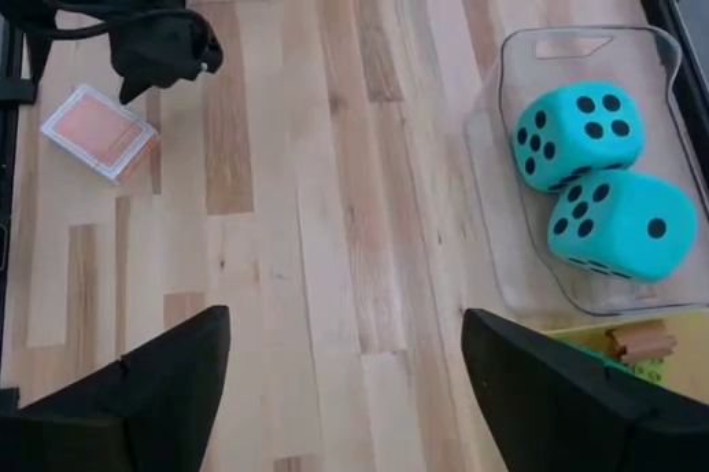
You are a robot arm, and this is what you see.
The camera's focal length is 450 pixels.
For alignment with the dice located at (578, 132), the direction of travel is right.
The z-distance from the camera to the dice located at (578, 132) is 39.2 cm.
